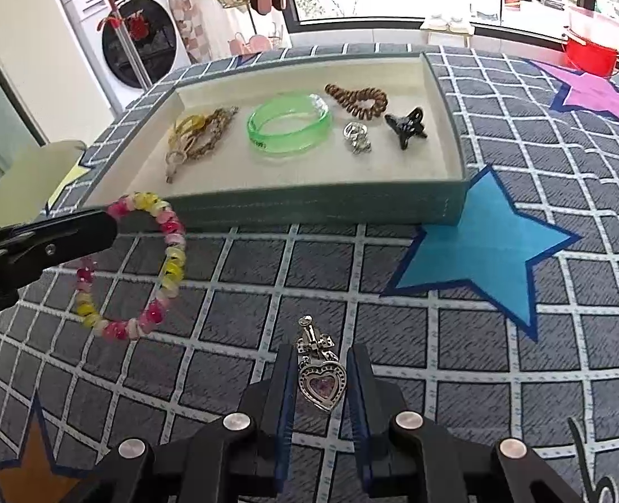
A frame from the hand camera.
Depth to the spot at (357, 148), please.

0.253m.

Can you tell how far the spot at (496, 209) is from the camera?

0.201m.

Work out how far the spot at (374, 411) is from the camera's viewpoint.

0.077m.

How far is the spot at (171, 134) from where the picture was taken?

0.327m.

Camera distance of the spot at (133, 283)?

0.220m.

